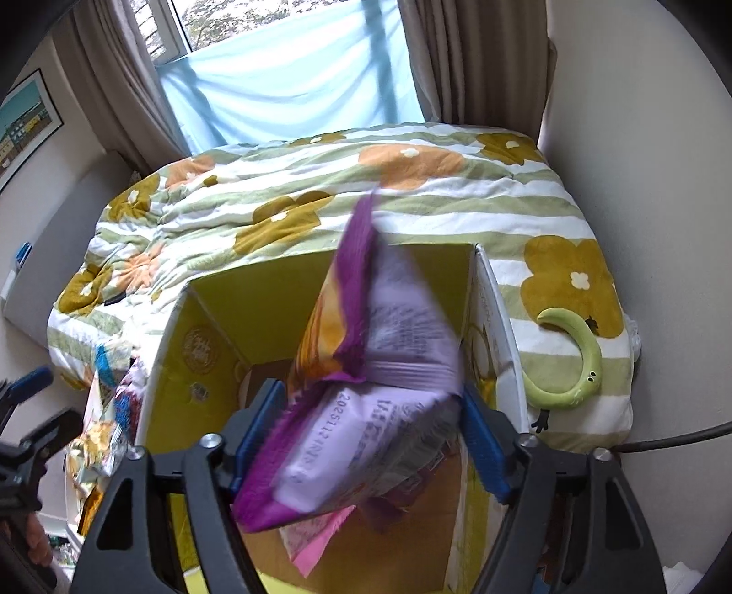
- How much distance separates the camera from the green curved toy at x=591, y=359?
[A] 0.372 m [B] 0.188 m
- A
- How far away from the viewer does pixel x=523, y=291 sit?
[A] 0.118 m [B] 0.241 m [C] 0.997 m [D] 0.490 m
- D
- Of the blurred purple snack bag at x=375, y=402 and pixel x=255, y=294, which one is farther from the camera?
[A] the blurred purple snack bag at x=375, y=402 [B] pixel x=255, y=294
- B
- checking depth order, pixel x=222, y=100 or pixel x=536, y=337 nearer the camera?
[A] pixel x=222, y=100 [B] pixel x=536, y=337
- B
